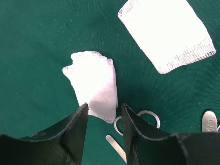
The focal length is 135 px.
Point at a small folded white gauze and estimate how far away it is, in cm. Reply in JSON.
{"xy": [93, 89], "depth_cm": 14.4}
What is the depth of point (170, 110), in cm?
13.5
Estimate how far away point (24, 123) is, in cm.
21.6
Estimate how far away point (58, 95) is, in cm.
17.4
